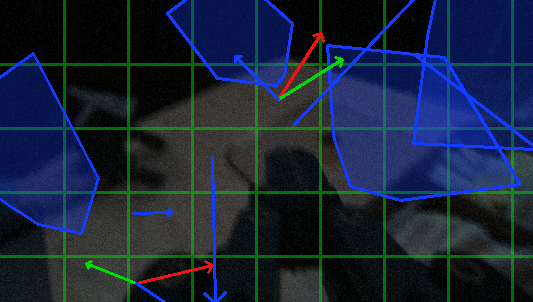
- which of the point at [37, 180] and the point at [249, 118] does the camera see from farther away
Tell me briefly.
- That's the point at [249, 118].
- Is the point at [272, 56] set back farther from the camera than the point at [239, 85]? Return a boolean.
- True
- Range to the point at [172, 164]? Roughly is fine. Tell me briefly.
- The depth is 45 cm.
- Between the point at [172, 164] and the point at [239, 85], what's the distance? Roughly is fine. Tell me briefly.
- I get 28 cm.
